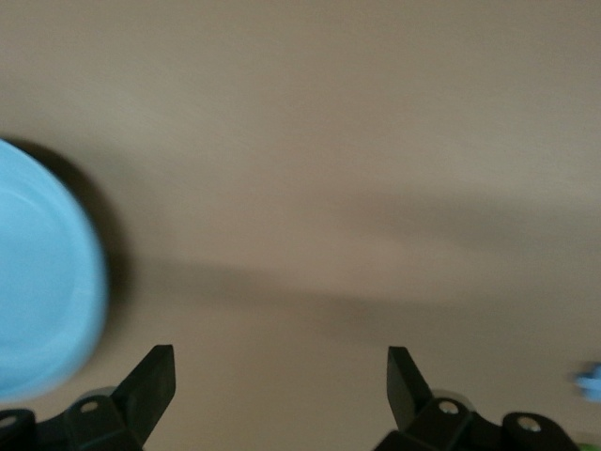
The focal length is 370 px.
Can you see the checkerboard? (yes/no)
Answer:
No
At which pixel can you see the blue plate, and how far away, in millimeters?
Answer:
column 42, row 282, 275 mm
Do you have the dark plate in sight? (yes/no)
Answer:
No
